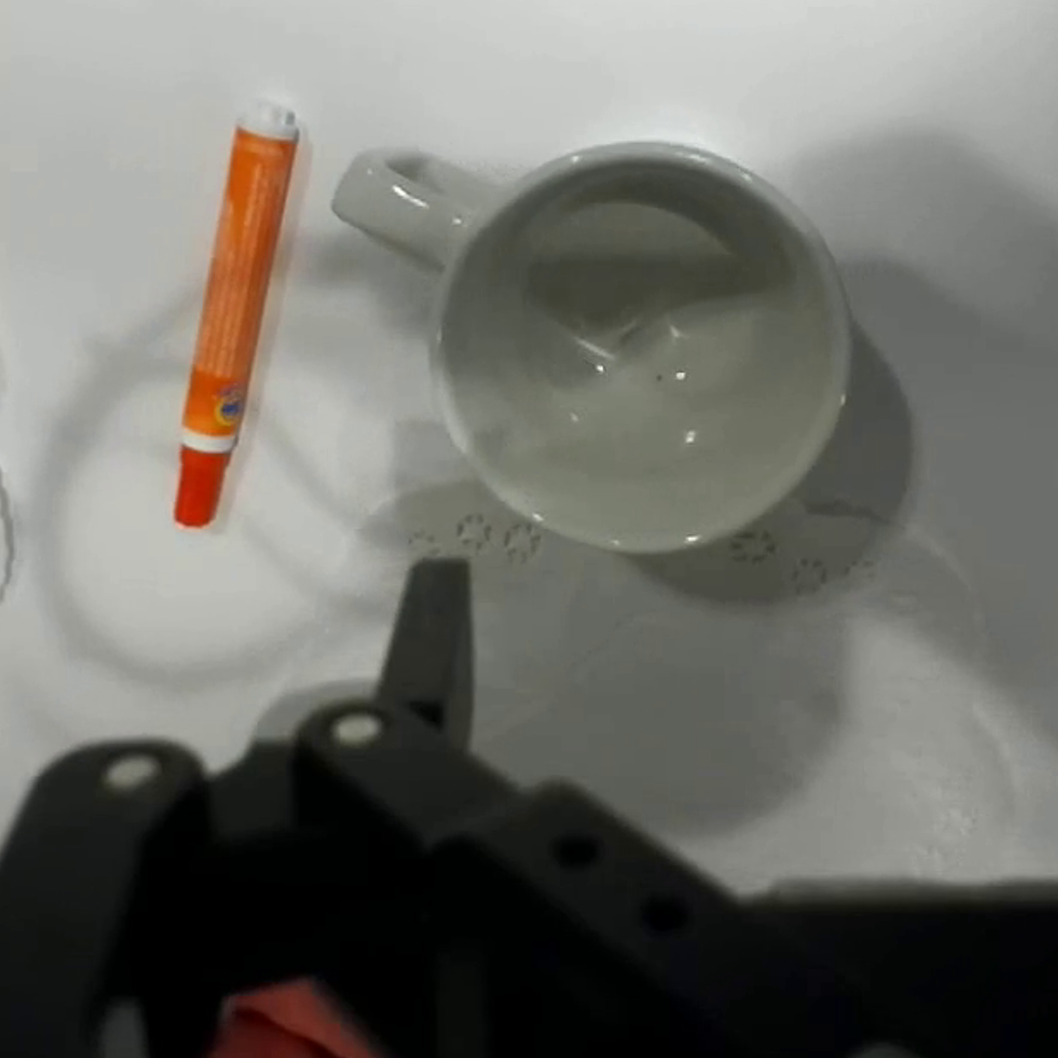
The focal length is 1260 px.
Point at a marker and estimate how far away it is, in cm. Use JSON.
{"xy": [265, 139], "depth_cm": 35.2}
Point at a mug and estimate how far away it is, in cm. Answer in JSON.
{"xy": [639, 342], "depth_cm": 37.0}
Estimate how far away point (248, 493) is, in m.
0.404
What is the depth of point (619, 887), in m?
0.088
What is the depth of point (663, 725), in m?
0.422
